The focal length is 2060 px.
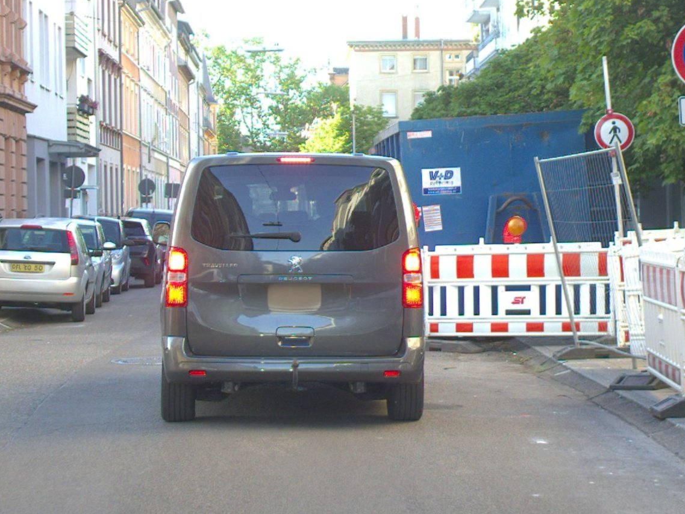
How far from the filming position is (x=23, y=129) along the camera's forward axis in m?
46.8

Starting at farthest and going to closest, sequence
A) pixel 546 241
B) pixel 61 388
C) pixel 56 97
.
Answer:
pixel 56 97, pixel 546 241, pixel 61 388

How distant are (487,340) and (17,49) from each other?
1010 inches

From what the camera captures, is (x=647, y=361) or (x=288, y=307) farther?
(x=647, y=361)

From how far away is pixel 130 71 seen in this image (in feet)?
257

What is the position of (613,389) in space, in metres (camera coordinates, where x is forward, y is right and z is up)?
(17.44, 2.28, -1.11)

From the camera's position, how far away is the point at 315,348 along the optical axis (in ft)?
45.5

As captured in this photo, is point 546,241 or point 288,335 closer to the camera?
point 288,335

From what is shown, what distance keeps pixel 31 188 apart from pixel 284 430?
1351 inches

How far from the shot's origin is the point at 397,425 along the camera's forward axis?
14.8 m

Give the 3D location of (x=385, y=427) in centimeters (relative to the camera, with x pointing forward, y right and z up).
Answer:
(1473, 30, -121)

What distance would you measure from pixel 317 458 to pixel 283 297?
1530 mm

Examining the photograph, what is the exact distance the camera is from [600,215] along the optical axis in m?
23.8

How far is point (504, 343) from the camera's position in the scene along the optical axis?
81.5 ft

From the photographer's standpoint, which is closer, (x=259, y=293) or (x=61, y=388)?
(x=259, y=293)

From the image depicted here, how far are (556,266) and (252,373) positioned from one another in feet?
29.1

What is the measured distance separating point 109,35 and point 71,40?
13.2m

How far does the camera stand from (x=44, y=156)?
165 ft

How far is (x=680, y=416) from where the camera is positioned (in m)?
14.1

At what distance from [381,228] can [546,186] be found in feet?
33.0

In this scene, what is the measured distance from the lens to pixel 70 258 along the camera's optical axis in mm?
29640

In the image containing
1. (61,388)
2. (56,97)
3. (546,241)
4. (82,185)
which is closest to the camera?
(61,388)

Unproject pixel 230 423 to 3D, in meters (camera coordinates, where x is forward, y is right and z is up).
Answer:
(14.86, -0.81, -1.19)
